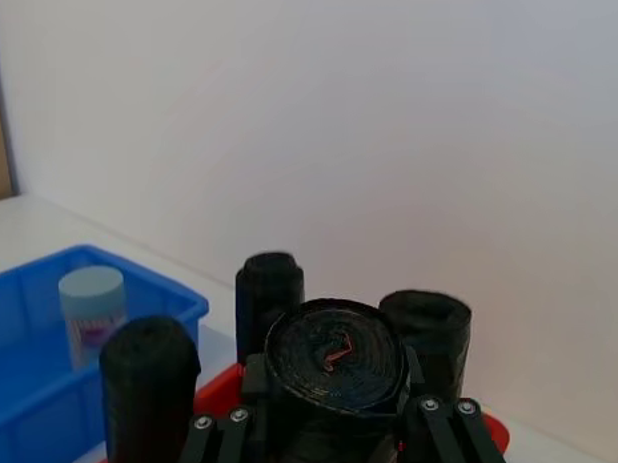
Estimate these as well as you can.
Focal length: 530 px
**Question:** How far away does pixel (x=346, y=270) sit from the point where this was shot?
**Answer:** 492 mm

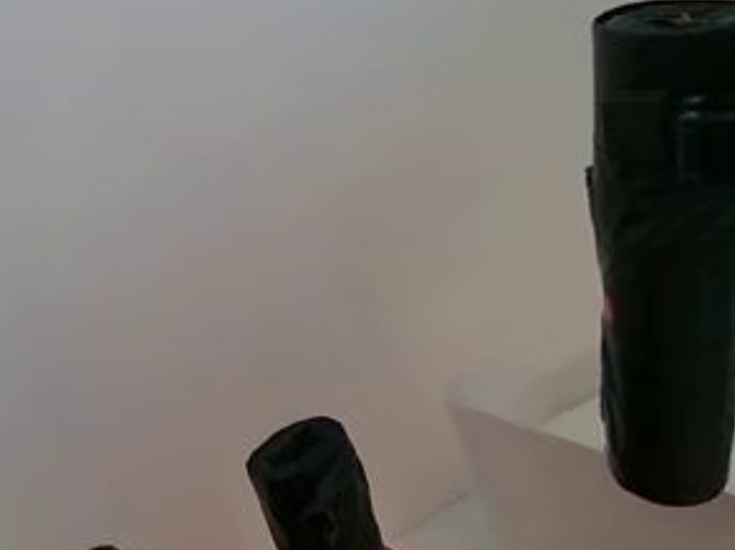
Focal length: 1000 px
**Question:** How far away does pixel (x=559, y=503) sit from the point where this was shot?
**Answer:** 473 mm

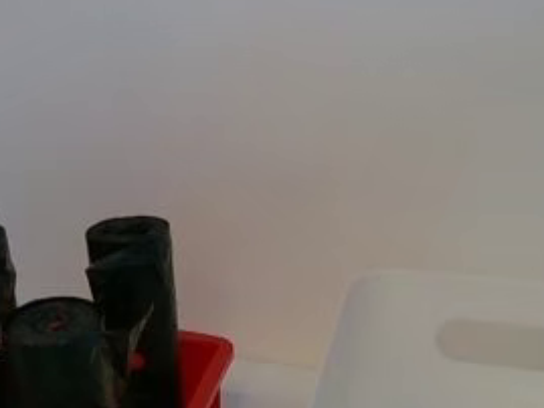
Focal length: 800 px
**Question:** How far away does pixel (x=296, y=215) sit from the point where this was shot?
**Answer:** 577 mm

